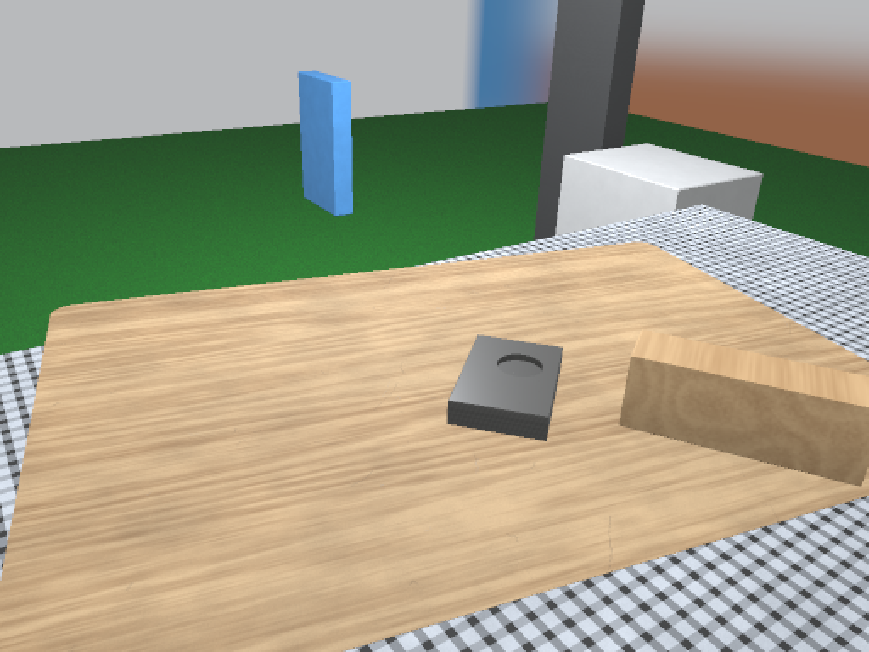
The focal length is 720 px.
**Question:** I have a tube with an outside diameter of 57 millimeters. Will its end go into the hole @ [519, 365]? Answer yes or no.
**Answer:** no

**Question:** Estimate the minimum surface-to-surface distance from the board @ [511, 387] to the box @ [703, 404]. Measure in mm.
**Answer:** 43

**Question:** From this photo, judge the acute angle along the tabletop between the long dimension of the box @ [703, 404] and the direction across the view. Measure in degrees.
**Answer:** 23

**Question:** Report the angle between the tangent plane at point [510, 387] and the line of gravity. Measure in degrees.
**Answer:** 90

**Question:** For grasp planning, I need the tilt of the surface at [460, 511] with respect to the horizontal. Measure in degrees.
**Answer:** 0

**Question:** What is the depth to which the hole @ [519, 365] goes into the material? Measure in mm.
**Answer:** 5

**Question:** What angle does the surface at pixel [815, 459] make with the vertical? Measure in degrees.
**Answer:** 0

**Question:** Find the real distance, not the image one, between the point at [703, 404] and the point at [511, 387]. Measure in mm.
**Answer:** 116

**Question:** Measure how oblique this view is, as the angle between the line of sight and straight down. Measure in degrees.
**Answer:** 63

